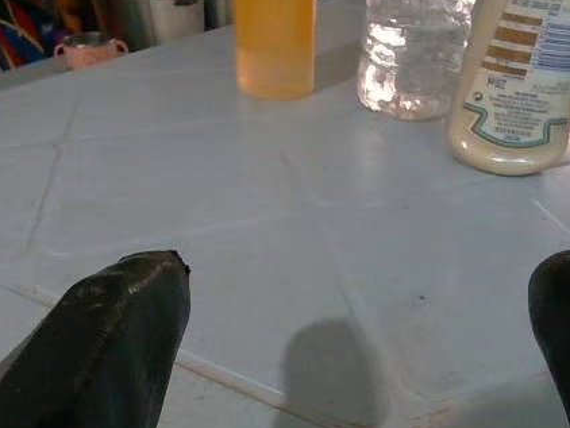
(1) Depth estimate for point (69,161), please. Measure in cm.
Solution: Approximately 27.3 cm.
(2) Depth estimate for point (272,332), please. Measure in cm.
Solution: Approximately 16.9 cm.
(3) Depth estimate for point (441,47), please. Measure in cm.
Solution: Approximately 30.5 cm.
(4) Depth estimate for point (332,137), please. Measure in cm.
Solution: Approximately 30.8 cm.
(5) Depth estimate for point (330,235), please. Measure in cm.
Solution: Approximately 21.6 cm.
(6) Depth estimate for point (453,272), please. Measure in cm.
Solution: Approximately 19.6 cm.
